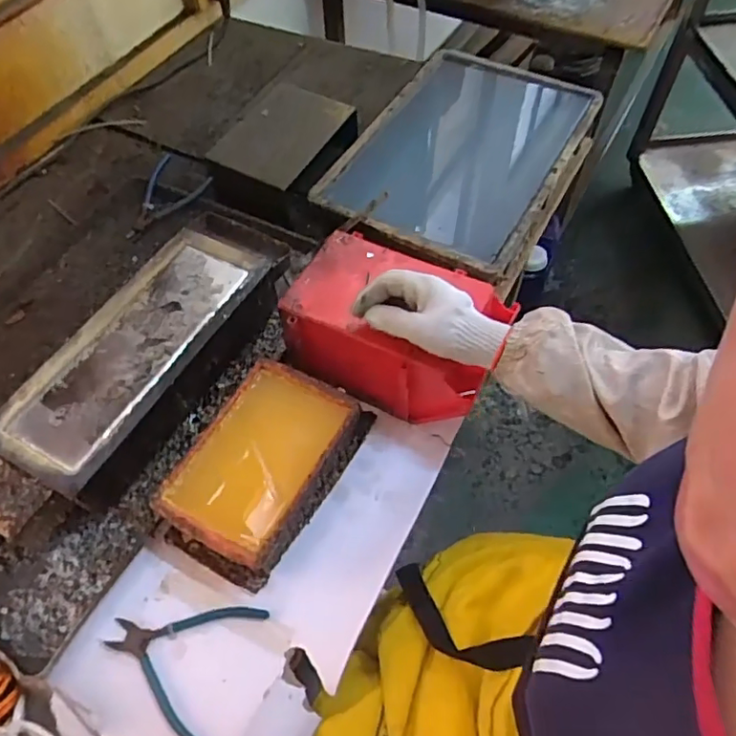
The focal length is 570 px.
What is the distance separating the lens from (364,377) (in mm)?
643

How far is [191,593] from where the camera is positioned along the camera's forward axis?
0.571 m

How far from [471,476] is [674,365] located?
1.021 m

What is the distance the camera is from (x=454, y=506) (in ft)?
4.641

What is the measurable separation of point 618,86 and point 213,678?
1.813 meters

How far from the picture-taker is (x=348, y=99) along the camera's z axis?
3.347ft

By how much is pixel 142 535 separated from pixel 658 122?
1.883 metres

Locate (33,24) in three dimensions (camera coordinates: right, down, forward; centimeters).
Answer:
(-52.2, -53.7, 89.7)

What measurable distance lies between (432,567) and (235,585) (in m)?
0.206

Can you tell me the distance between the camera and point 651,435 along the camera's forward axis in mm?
463

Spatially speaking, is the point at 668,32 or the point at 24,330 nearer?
the point at 24,330

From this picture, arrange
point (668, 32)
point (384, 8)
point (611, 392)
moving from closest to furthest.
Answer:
point (611, 392), point (384, 8), point (668, 32)

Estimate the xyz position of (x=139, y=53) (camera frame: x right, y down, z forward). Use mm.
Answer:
(-420, -578, 1053)

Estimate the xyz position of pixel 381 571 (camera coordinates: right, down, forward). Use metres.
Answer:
(0.014, 0.205, 0.575)

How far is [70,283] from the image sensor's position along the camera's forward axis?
796mm

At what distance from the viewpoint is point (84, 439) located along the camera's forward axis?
22.70 inches

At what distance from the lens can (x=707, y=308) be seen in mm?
1834

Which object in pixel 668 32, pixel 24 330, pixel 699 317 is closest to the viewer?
pixel 24 330

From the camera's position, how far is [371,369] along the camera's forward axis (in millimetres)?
624

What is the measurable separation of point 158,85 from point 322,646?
3.238 feet

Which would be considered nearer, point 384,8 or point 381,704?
point 381,704

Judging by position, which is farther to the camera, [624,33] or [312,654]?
[624,33]

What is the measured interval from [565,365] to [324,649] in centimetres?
34.3
